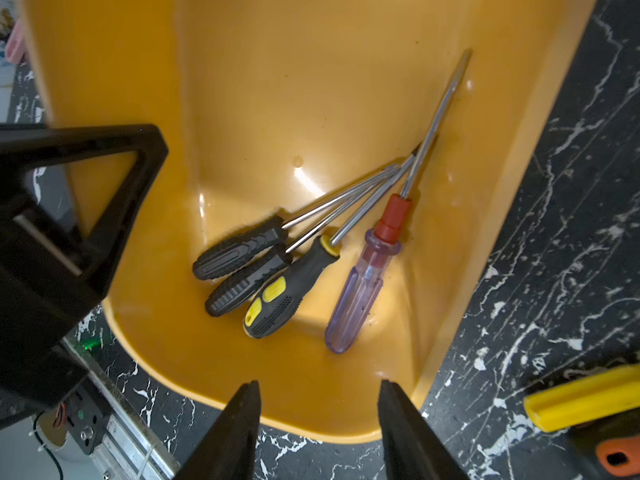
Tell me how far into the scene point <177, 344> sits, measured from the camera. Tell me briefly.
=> Around 16.8 centimeters.
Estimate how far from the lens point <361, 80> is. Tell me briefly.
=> Looks like 15.0 centimeters.
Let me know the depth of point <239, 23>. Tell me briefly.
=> 15.0 centimeters or so.
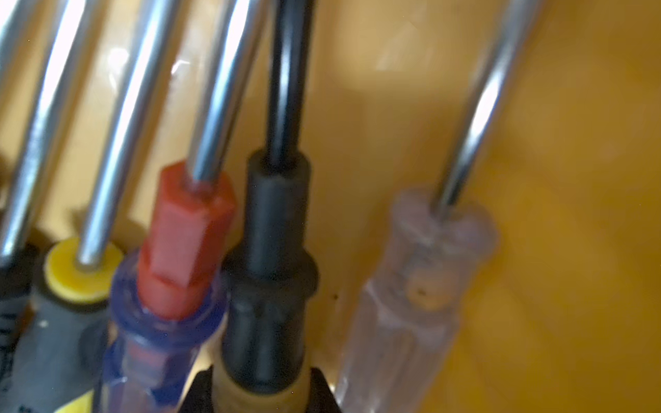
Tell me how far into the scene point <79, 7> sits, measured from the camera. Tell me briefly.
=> Around 5.5 centimeters.
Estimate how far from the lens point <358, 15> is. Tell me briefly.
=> Looks like 6.6 centimeters.
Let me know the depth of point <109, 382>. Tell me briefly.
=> 8.0 centimeters or so.
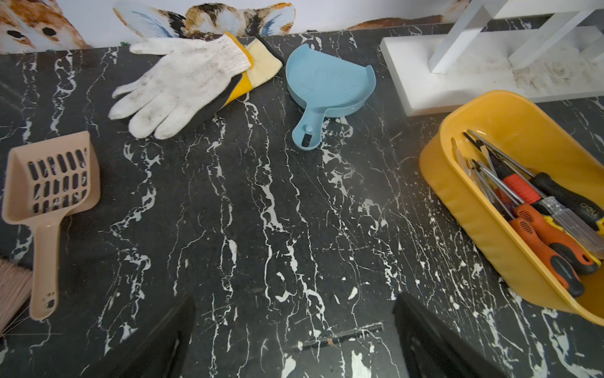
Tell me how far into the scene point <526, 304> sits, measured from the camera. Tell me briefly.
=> Around 25.0 centimeters.
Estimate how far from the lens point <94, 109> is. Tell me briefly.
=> Looks like 30.8 centimeters.
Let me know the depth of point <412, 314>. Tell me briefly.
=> 8.5 centimeters or so.
